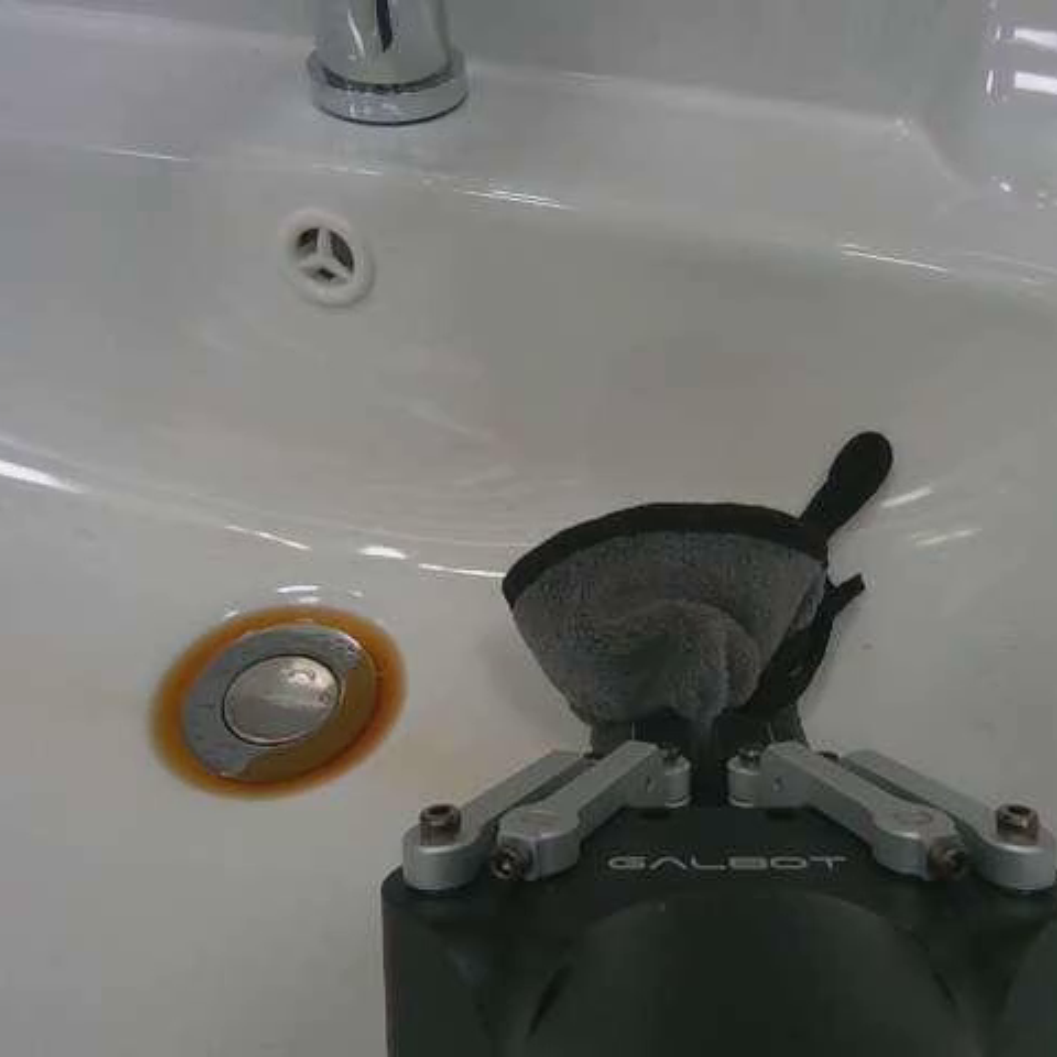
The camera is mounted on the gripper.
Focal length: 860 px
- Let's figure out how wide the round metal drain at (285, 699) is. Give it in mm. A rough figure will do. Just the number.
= 59
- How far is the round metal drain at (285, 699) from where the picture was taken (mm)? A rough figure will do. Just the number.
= 270
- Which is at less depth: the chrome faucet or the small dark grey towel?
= small dark grey towel
